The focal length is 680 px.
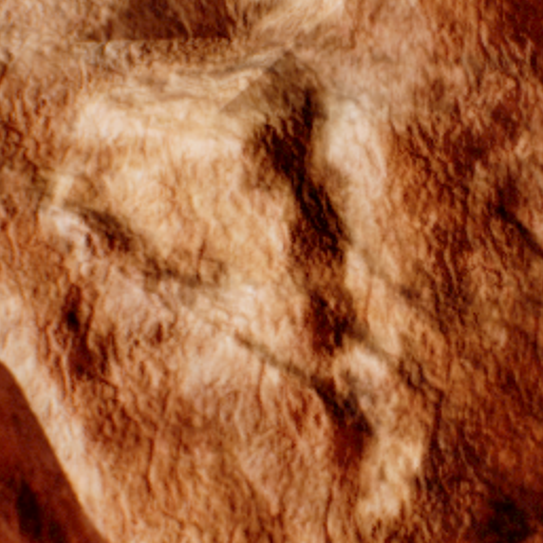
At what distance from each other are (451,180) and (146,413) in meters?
2.10

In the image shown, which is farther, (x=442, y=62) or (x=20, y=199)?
(x=20, y=199)

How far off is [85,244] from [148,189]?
458 millimetres

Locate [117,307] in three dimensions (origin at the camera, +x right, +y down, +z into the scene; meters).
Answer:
(-0.79, 0.20, 3.97)

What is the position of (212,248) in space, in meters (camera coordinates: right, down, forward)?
(-0.29, -0.13, 3.92)

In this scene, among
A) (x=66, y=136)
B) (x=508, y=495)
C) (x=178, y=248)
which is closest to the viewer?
(x=508, y=495)

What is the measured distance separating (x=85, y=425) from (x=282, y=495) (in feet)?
3.68

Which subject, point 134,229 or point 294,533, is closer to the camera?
point 294,533

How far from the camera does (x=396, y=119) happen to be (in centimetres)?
379

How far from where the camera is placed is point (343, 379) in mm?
3660

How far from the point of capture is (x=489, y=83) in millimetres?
3664

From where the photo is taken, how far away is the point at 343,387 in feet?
12.0

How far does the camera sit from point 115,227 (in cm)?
409

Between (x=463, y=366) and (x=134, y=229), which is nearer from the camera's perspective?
(x=463, y=366)

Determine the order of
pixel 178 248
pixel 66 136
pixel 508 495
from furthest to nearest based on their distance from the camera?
1. pixel 66 136
2. pixel 178 248
3. pixel 508 495

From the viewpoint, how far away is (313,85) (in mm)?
3895

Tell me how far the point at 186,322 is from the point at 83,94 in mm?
1577

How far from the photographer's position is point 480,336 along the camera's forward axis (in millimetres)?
3605

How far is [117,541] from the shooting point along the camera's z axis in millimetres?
3895

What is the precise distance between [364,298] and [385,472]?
0.95 meters

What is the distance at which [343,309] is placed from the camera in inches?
146

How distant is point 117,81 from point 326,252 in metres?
1.67

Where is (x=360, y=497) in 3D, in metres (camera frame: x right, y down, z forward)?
(0.51, 1.23, 3.67)
